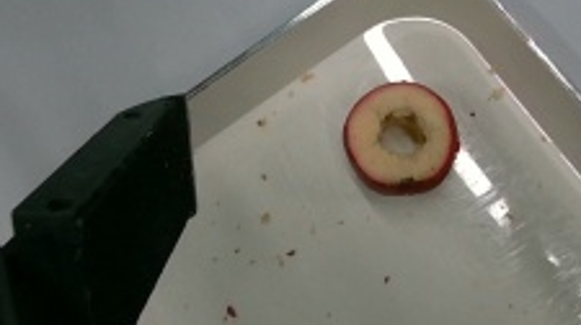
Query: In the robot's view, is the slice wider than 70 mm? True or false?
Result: false
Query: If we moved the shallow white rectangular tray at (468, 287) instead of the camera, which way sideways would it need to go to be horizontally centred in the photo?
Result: left
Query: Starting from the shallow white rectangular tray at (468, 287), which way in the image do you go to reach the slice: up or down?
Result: up
